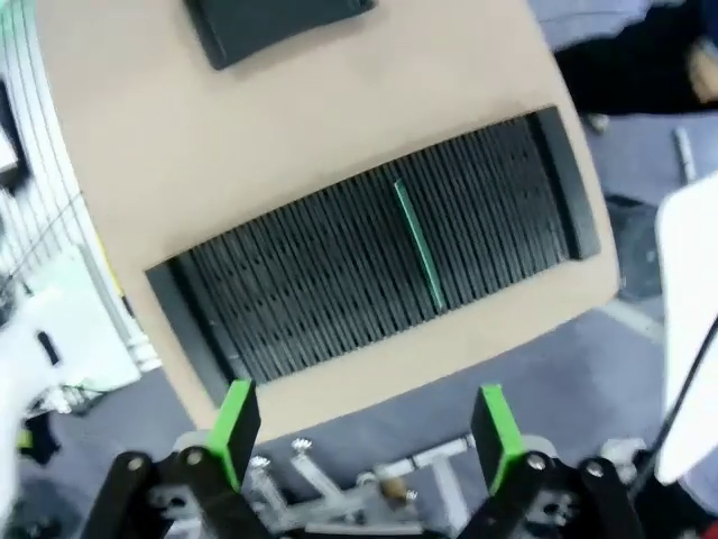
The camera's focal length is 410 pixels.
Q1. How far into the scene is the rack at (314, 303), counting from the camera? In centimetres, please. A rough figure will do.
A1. The camera sees the rack at (314, 303) at a depth of 43 centimetres.

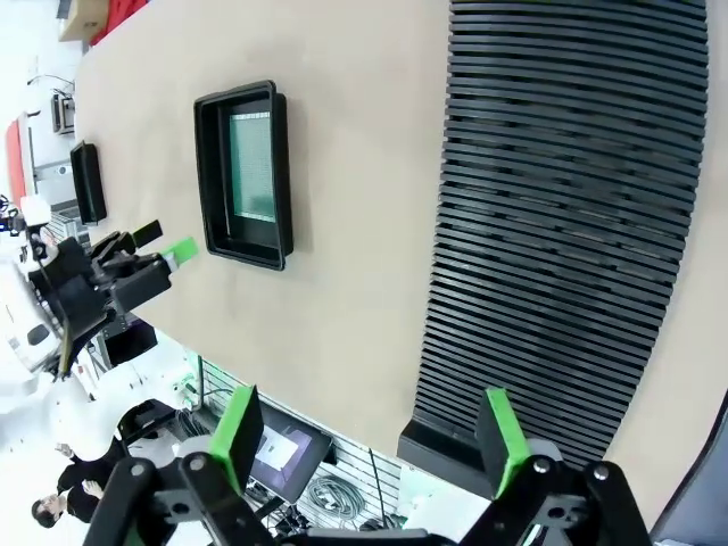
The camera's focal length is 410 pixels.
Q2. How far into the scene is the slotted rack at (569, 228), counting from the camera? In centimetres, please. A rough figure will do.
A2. The camera sees the slotted rack at (569, 228) at a depth of 24 centimetres.

